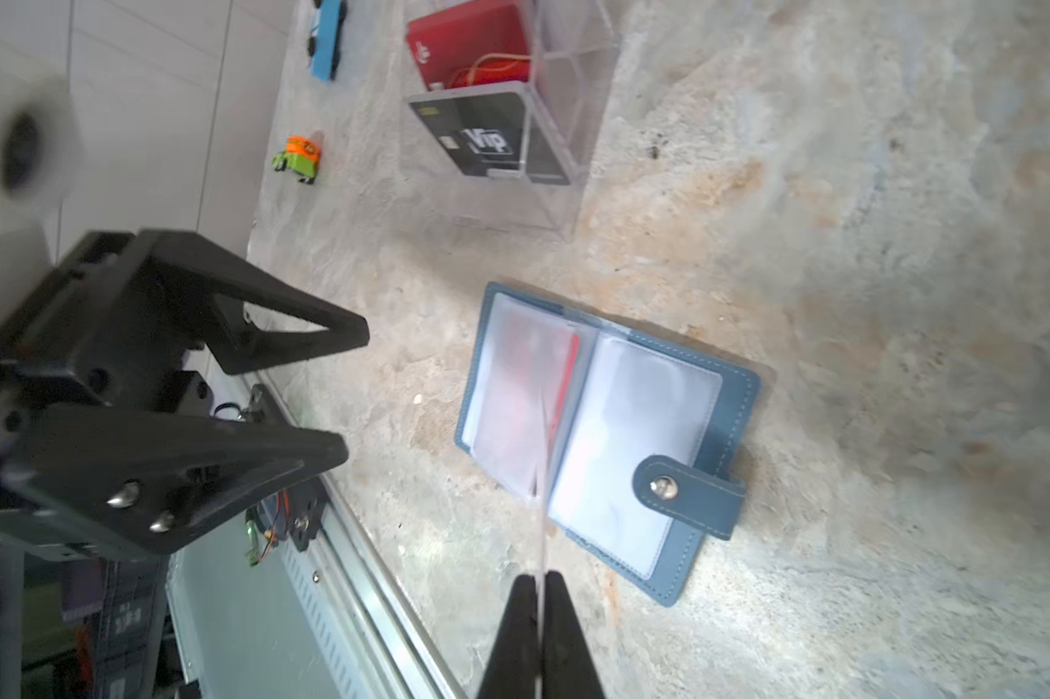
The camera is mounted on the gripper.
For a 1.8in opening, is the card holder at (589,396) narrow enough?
no

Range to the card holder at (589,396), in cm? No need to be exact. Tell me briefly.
The camera is separated from the card holder at (589,396) by 20cm.

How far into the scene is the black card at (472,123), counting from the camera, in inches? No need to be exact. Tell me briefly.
Relative to the camera, the black card at (472,123) sits at a depth of 8in.

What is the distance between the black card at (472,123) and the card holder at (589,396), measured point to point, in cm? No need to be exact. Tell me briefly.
The distance of the black card at (472,123) from the card holder at (589,396) is about 15cm.

